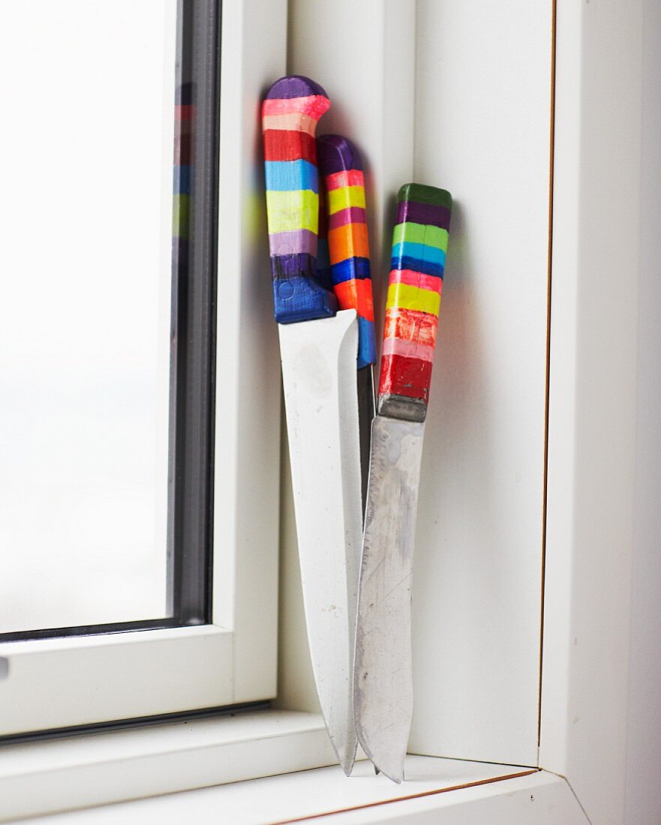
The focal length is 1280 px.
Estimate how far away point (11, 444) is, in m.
0.597
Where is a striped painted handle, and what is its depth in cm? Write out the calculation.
Location: (294, 199)
Edges: (289, 77), (298, 320)
Apparent size = √((298 - 289)² + (320 - 77)²) = 243 px
Actual size ≈ 11.4 cm
Distance from the camera = focal length × actual size / apparent size = 1280 × 11.4 / 243 = 60.0 cm
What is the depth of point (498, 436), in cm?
59.4
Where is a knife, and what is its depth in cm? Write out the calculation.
Location: (316, 403)
Edges: (292, 76), (347, 769)
Apparent size = √((347 - 292)² + (769 - 76)²) = 695 px
Actual size ≈ 31.8 cm
Distance from the camera = focal length × actual size / apparent size = 1280 × 31.8 / 695 = 58.6 cm
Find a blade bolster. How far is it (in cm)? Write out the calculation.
Location: (402, 407)
Edges: (379, 403), (426, 412)
Apparent size = √((426 - 379)² + (412 - 403)²) = 48 px
Actual size ≈ 2.2 cm
Distance from the camera = focal length × actual size / apparent size = 1280 × 2.2 / 48 = 58.7 cm
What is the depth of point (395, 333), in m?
0.583
